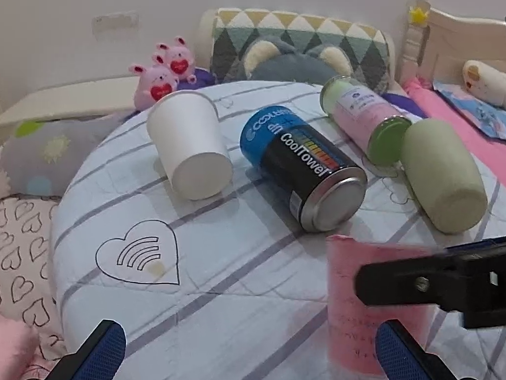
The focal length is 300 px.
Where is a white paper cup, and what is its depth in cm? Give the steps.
Location: (182, 125)
Endpoints: (160, 158), (220, 131)
Size in the image = sqrt((220 - 160)**2 + (158 - 131)**2) = 66 px
True size ~ 5.6 cm
Depth = focal length * true size / size in the image = 300 * 5.6 / 66 = 25.5 cm
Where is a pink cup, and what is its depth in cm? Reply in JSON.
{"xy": [354, 323], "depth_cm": 14.5}
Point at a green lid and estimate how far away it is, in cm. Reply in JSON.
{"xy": [384, 150], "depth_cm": 29.7}
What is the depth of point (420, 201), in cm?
25.2
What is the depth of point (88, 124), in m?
0.924
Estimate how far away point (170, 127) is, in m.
0.240
